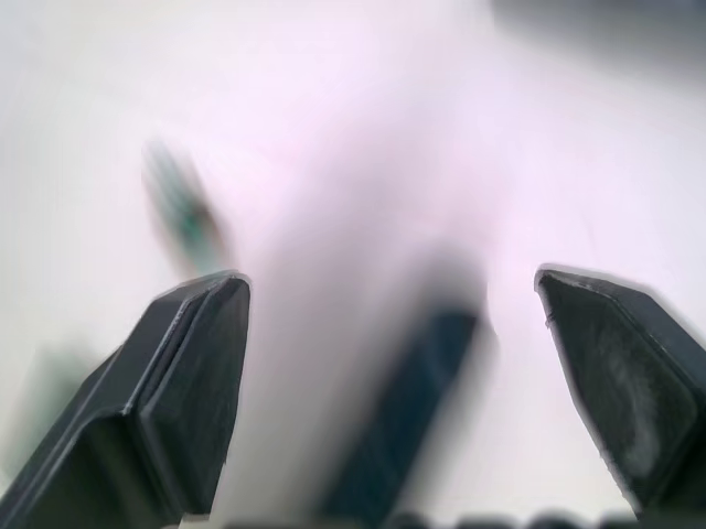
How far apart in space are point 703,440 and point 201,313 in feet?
0.248

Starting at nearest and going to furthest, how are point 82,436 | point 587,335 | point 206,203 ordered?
point 82,436
point 587,335
point 206,203

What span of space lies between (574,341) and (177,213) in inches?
8.18

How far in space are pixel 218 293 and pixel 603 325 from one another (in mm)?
69

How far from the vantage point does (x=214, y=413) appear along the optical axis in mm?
73

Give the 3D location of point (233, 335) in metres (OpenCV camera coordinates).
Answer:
(-0.024, 0.015, 0.085)

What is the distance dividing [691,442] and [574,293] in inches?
1.31

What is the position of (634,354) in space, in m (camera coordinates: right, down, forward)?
(0.044, 0.015, 0.067)

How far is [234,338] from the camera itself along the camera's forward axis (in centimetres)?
8.6

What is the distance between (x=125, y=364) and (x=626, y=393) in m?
0.079

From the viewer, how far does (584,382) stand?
82 millimetres

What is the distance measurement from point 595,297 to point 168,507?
80 millimetres

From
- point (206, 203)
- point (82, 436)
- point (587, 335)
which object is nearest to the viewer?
point (82, 436)

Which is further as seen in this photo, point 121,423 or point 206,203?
point 206,203

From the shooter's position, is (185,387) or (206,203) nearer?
(185,387)

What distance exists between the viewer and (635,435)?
68 mm

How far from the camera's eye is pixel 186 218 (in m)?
0.231

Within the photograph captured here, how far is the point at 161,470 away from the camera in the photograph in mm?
61

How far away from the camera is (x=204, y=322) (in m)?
0.071

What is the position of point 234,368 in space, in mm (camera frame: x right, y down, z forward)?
(-24, 21, 85)

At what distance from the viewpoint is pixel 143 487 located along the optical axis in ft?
0.203

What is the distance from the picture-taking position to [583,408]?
8.3cm
